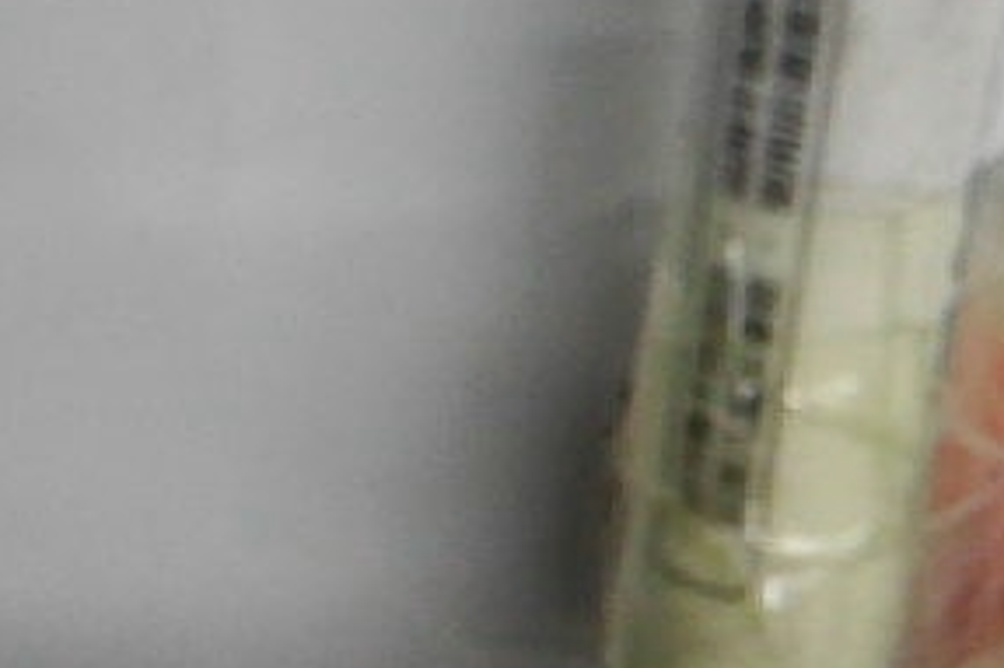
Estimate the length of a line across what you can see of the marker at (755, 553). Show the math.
True size: about 1.5 cm
Edges: (626, 533), (916, 579)
Apparent size = sqrt((916 - 626)^2 + (579 - 533)^2) = 294 px
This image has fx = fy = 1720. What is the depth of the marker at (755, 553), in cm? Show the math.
Distance = focal length * true size / apparent size = 1720 * 1.5 / 294 = 8.8 cm
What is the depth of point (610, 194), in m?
0.120
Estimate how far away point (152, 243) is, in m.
0.120
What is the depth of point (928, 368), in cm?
8.5
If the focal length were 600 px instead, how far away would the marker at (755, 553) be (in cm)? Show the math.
Distance = focal length * true size / apparent size = 600 * 1.5 / 294 = 3.1 cm
